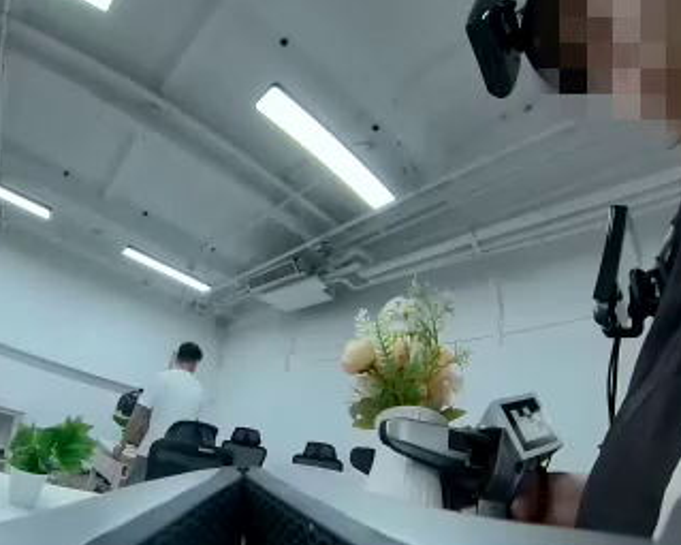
In camera coordinates, the flowers @ x=408, y=364 has a depth of 0.33m.
As the crow flies, the flowers @ x=408, y=364 to the spot at pixel x=302, y=259 is 3.44m.
In camera coordinates, the spot at pixel x=210, y=452 has a depth of 1.36m.
